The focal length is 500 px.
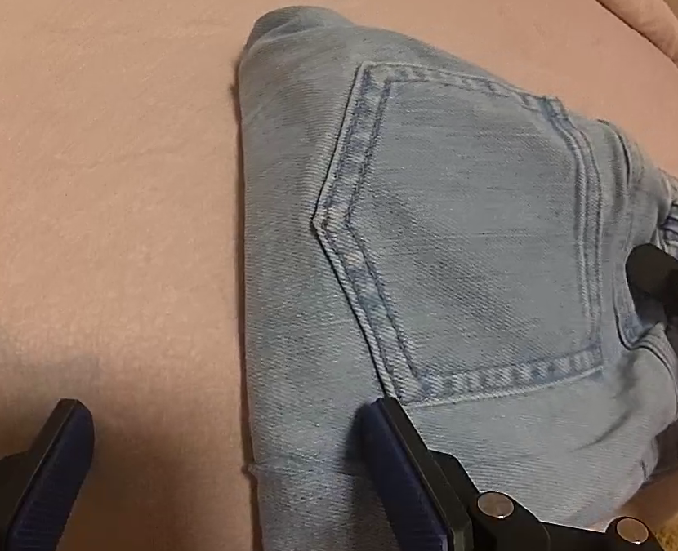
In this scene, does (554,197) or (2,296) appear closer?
(2,296)

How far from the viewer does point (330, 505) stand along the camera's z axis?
107 millimetres

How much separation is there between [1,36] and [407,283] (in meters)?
0.168

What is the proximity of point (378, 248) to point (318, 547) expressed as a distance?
7.5cm

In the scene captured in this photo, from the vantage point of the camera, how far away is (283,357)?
0.122 m

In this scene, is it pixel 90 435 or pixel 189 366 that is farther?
pixel 189 366

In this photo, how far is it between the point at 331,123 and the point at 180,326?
0.070 meters

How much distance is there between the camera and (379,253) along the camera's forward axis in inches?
5.22

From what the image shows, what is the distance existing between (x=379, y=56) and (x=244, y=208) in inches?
2.57

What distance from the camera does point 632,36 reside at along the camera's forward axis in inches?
25.99

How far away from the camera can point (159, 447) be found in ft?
0.369

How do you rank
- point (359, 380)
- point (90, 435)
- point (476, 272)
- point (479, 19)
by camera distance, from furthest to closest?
point (479, 19) → point (476, 272) → point (359, 380) → point (90, 435)

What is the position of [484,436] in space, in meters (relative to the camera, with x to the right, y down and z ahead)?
(0.042, 0.044, 0.134)

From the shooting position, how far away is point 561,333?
0.154 meters

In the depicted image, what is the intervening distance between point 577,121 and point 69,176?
182 mm

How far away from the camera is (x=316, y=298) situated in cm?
12.6

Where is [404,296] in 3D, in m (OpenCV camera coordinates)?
(0.017, 0.005, 0.132)

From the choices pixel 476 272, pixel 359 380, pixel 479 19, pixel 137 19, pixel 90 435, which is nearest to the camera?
pixel 90 435

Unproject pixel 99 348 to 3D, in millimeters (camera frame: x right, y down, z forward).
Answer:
(-59, 19, 116)

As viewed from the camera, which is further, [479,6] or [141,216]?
[479,6]

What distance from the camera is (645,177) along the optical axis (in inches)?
7.13

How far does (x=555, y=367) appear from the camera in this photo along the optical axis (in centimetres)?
15.1

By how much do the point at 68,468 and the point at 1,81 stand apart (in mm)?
132
